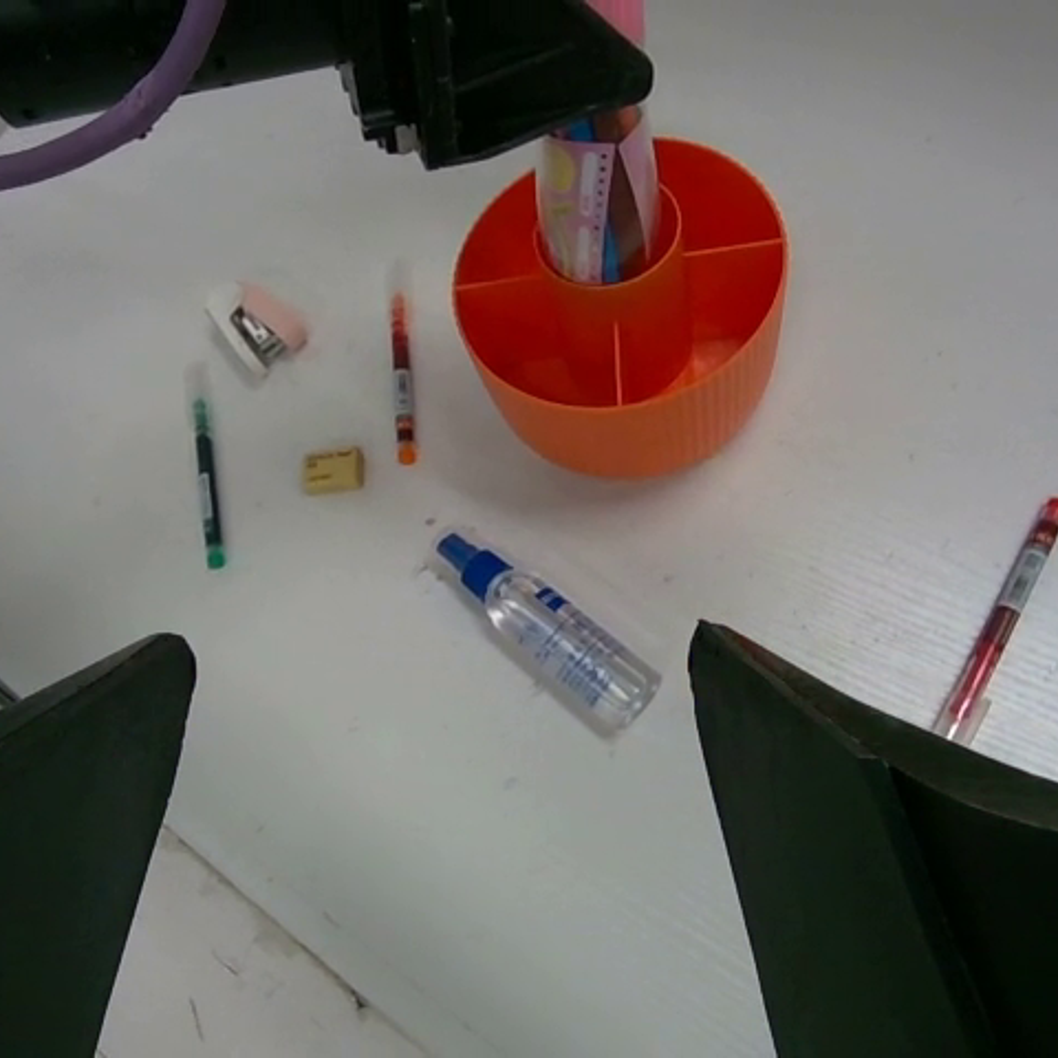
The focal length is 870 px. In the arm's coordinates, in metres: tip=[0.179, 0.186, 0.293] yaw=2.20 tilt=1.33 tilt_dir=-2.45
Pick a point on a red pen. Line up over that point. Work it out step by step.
Red pen: pixel (962, 715)
Going straight down, the gripper lands at: (620, 832)
Gap right in the image ≈ 0.147 m
Gap up in the image ≈ 0.040 m
Image right, in the arm's axes = (cos(yaw), sin(yaw)) = (cos(2.20), sin(2.20)) = (-0.589, 0.808)
Image up, in the arm's axes = (-sin(yaw), cos(yaw)) = (-0.808, -0.589)
Move = gap right * image right + gap up * image up = 0.147 * (-0.589, 0.808) + 0.040 * (-0.808, -0.589) = (-0.119, 0.095) m
Target = tip + move = (0.179, 0.186) + (-0.119, 0.095) = (0.060, 0.281) m
Length of the move = sqrt((-0.119)^2 + 0.095^2) = 0.152 m
Lined up to begin with (within 0.02 m)? 0.152 >= 0.02, so no
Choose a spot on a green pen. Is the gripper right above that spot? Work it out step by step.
Green pen: pixel (197, 380)
Going straight down, the gripper lands at: (620, 832)
Gap right in the image ≈ -0.240 m
Gap up in the image ≈ 0.280 m
Image right, in the arm's axes = (cos(yaw), sin(yaw)) = (cos(2.20), sin(2.20)) = (-0.589, 0.808)
Image up, in the arm's axes = (-sin(yaw), cos(yaw)) = (-0.808, -0.589)
Move = gap right * image right + gap up * image up = -0.240 * (-0.589, 0.808) + 0.280 * (-0.808, -0.589) = (-0.085, -0.359) m
Target = tip + move = (0.179, 0.186) + (-0.085, -0.359) = (0.094, -0.173) m
Length of the move = sqrt((-0.085)^2 + (-0.359)^2) = 0.369 m
Lined up (within 0.02 m)? 0.369 >= 0.02, so no
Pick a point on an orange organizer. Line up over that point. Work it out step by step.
Orange organizer: pixel (644, 375)
Going straight down, the gripper lands at: (620, 832)
Gap right in the image ≈ 0.034 m
Gap up in the image ≈ 0.195 m
Image right, in the arm's axes = (cos(yaw), sin(yaw)) = (cos(2.20), sin(2.20)) = (-0.589, 0.808)
Image up, in the arm's axes = (-sin(yaw), cos(yaw)) = (-0.808, -0.589)
Move = gap right * image right + gap up * image up = 0.034 * (-0.589, 0.808) + 0.195 * (-0.808, -0.589) = (-0.178, -0.087) m
Target = tip + move = (0.179, 0.186) + (-0.178, -0.087) = (0.001, 0.099) m
Length of the move = sqrt((-0.178)^2 + (-0.087)^2) = 0.198 m
Lined up to begin with (within 0.02 m)? 0.198 >= 0.02, so no
